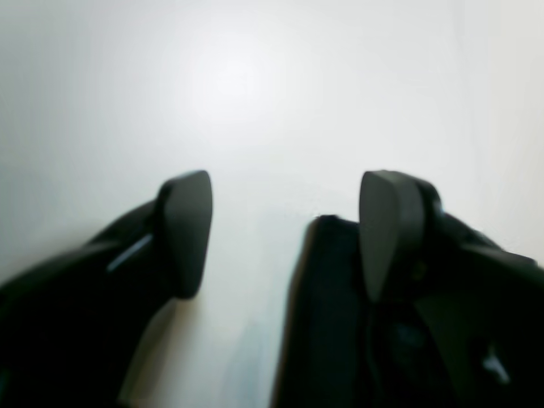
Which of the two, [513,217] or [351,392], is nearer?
[351,392]

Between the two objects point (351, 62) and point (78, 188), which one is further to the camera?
point (351, 62)

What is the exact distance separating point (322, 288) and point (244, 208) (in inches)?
3.26

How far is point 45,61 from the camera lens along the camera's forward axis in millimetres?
163

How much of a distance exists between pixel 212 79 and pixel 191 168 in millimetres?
59

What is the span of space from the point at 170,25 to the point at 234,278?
16.2cm

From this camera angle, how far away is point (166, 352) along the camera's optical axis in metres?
0.186

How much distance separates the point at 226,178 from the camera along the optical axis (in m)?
0.203

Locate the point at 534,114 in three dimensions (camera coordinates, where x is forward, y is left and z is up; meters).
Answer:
(0.397, -0.359, 0.123)

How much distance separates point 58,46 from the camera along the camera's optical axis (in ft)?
0.542

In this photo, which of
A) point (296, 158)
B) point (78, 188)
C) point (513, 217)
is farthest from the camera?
point (513, 217)

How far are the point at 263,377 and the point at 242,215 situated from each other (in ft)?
0.374

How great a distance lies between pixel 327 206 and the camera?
0.239 metres

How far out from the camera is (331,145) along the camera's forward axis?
0.793 ft

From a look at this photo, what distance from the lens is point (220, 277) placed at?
201 millimetres

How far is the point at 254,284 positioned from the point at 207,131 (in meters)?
0.106

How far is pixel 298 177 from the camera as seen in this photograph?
0.747ft

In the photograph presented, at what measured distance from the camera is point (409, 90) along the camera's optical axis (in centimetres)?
28.4

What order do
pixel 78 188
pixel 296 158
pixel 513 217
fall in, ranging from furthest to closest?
pixel 513 217 > pixel 296 158 > pixel 78 188

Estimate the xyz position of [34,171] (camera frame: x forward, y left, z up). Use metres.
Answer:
(0.161, 0.119, 0.016)

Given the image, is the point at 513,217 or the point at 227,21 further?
the point at 513,217

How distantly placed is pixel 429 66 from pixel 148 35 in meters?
0.257

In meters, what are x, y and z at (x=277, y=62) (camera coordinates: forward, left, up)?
(0.221, -0.005, 0.101)
